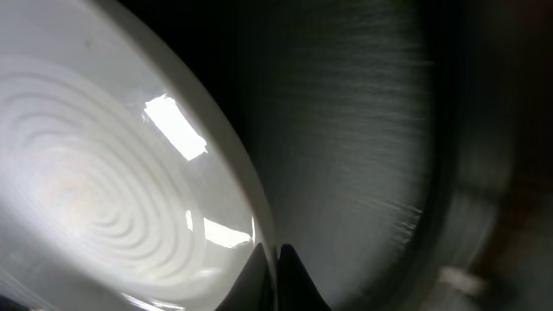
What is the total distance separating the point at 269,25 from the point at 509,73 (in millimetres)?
86

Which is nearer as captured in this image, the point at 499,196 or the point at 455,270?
the point at 499,196

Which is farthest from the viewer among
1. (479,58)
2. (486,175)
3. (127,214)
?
(127,214)

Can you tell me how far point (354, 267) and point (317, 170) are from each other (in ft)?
0.219

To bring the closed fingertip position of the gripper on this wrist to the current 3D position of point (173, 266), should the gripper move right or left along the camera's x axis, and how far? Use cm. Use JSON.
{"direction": "left", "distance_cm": 5.4}

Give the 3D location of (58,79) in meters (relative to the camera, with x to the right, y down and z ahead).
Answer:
(-0.087, -0.030, 0.112)

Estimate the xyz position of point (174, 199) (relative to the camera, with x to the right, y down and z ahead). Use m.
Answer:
(-0.044, 0.020, 0.126)

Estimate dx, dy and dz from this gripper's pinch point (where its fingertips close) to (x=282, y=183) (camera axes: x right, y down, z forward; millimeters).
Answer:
(4, -21, 40)

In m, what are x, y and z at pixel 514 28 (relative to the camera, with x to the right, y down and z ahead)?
(0.079, -0.041, 0.091)

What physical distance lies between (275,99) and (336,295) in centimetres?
12.8

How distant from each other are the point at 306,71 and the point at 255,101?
24 millimetres

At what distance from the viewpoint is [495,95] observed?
0.102m

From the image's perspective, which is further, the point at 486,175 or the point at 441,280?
the point at 441,280

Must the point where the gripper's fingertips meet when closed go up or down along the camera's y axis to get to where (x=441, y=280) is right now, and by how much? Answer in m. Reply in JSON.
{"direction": "down", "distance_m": 0.034}

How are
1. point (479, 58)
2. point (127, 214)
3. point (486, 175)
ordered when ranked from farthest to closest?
point (127, 214)
point (486, 175)
point (479, 58)

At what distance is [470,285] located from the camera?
0.489ft

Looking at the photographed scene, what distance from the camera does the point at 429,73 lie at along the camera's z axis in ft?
0.330

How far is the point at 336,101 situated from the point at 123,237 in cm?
12.9

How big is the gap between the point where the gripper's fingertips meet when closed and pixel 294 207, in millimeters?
48

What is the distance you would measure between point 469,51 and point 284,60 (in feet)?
0.211

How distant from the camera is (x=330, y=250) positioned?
15.2cm

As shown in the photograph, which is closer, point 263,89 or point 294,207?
point 263,89

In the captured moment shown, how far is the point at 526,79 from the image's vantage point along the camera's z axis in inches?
3.84

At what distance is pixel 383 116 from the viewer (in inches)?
4.45

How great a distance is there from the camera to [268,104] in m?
0.116

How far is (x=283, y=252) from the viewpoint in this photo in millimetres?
84

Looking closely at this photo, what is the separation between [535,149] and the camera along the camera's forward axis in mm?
109
